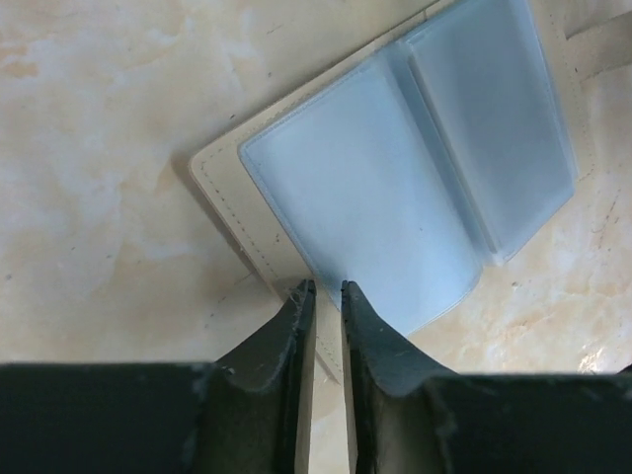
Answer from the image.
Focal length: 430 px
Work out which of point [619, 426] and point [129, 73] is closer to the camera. Point [619, 426].
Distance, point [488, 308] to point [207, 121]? 14.4 centimetres.
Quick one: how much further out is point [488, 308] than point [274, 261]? 4.6 centimetres.
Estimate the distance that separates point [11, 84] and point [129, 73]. 2.9 centimetres.
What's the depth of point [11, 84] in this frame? 11.3 centimetres.
